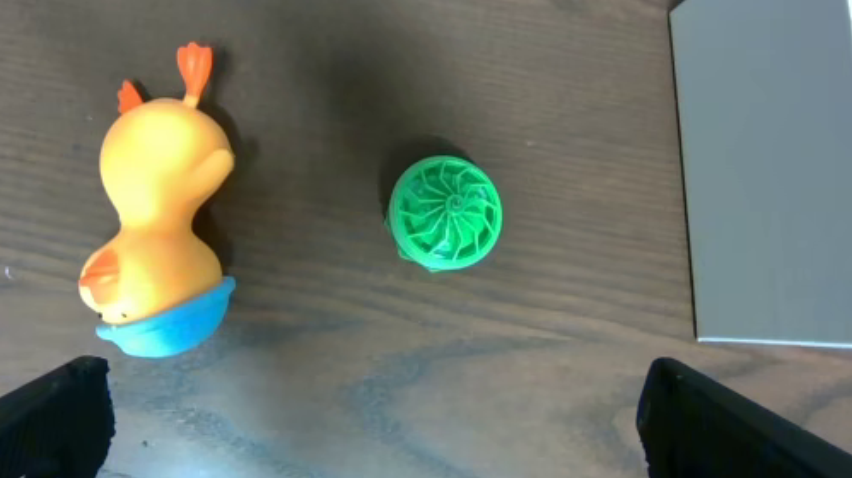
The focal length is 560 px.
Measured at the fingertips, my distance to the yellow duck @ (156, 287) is 0.132 m.
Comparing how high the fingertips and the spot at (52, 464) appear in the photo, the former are higher.
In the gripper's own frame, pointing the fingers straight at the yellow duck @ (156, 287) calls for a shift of 0.077 m to the left and 0.048 m down.
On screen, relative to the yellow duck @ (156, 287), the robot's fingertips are lower.
